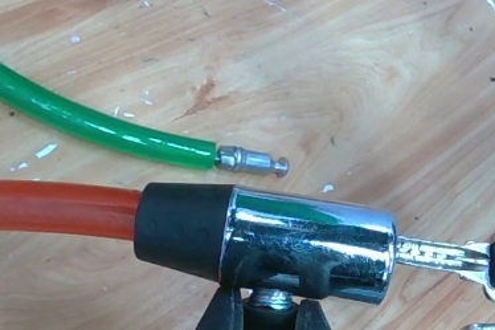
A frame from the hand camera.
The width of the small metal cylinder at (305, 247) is 2.2 centimeters.
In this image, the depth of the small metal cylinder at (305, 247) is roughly 12.8 centimeters.
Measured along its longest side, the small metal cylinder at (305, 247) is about 3.8 centimeters.
